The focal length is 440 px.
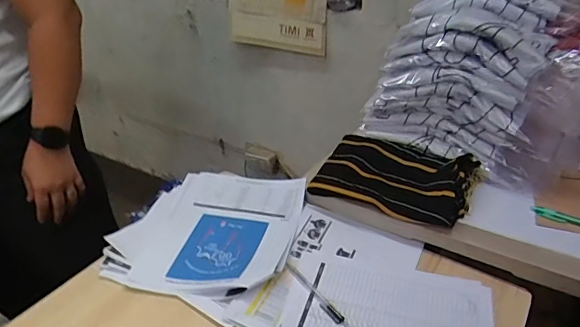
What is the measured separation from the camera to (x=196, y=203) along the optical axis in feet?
2.663

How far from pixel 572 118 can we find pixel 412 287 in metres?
0.383

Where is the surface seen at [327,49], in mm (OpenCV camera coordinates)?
(115, -348, 1367)

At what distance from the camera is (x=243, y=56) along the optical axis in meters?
1.567

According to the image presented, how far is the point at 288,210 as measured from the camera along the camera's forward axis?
0.785 meters

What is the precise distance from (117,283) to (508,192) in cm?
64.8

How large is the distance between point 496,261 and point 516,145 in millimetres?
212

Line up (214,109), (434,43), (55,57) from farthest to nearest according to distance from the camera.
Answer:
1. (214,109)
2. (55,57)
3. (434,43)

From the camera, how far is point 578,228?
0.657 meters

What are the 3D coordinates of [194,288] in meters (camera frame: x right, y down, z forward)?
(-0.137, 0.180, 0.641)

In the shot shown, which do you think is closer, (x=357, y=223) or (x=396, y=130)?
(x=357, y=223)

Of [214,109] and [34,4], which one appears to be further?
[214,109]

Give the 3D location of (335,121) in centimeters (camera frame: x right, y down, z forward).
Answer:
(16.9, -15.5, 164.2)

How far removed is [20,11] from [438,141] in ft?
2.497

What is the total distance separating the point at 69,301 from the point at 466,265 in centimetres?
58.8

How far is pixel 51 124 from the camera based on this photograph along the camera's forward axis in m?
0.809

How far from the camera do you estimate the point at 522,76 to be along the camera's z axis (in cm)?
68.3

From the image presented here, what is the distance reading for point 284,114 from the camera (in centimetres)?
171.0

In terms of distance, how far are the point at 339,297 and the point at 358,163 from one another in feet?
0.871

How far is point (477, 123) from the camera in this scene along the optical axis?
755 millimetres

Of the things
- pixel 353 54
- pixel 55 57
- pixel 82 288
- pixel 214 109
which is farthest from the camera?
pixel 214 109

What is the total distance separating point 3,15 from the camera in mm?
808

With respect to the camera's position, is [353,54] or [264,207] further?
[353,54]
